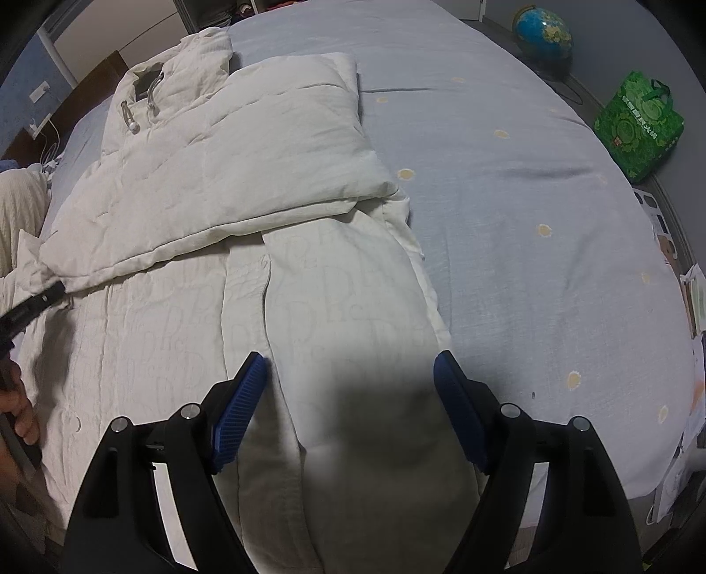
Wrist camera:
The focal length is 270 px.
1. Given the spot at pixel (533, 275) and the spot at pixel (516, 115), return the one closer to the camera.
The spot at pixel (533, 275)
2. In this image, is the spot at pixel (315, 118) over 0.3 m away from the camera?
No
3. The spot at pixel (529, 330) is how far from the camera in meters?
0.136 m
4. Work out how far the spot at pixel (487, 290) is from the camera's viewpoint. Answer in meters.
0.149 m
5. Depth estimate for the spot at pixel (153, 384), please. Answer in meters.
0.118 m
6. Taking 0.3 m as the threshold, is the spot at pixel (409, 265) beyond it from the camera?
No
